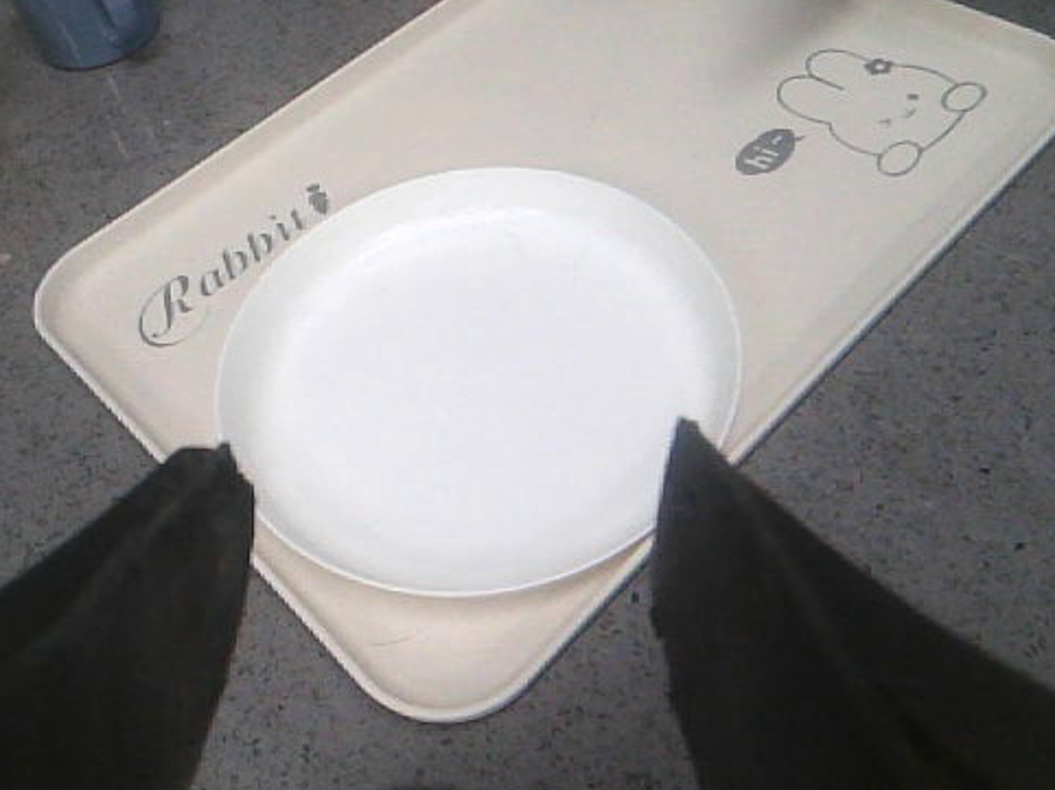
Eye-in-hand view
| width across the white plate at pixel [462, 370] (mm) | 181 |
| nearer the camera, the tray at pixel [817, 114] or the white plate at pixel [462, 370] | white plate |
